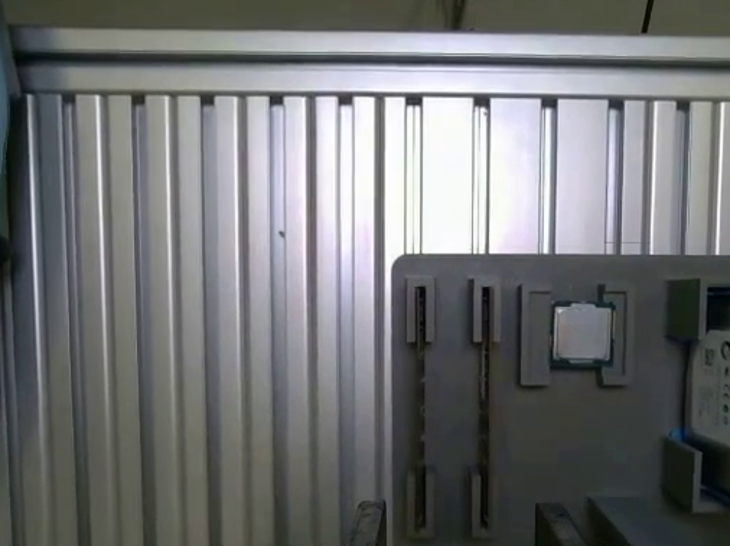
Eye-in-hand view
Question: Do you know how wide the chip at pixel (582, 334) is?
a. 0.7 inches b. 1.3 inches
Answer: b

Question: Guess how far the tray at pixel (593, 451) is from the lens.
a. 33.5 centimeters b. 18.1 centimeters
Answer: a

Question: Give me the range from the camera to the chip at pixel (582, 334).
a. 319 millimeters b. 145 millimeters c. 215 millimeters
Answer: a

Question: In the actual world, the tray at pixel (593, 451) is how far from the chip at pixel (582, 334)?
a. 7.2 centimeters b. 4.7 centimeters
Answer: a

